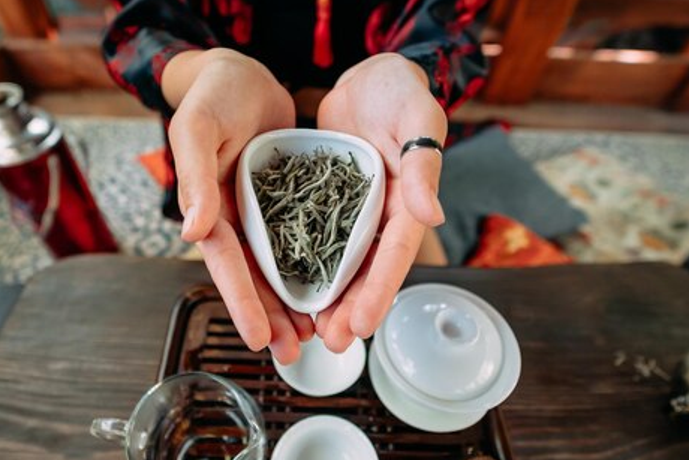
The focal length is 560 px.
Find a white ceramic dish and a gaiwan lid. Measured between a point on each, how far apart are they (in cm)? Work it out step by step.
White ceramic dish: at (358, 232), depth ≈ 36.7 cm
Gaiwan lid: at (450, 346), depth ≈ 33.8 cm
Gap in the image plane ≈ 8.8 cm
Depth gap = 36.7 - 33.8 = 2.9 cm
Total distance = √(gap in the image plane² + depth gap²) = √(8.8² + 2.9²) = 9.3 cm
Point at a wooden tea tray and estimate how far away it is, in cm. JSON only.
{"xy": [361, 406], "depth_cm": 37.9}
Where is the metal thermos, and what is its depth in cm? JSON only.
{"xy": [36, 170], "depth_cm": 64.2}
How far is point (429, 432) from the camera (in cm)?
37.0
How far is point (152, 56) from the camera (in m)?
0.466
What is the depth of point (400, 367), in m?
0.350
